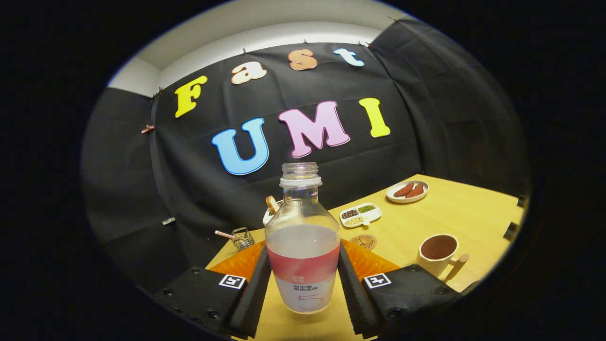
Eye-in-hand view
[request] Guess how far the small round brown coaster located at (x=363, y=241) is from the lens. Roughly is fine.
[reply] About 42 centimetres
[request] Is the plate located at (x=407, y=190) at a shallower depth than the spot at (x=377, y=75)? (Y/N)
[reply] Y
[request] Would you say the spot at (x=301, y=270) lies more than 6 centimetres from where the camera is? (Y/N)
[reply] Y
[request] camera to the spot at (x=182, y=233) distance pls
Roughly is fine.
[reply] About 70 centimetres
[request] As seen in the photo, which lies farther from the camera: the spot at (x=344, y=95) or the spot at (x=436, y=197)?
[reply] The spot at (x=344, y=95)
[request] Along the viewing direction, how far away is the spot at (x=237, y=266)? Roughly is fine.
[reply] About 9 centimetres
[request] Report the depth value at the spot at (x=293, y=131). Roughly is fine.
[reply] About 80 centimetres
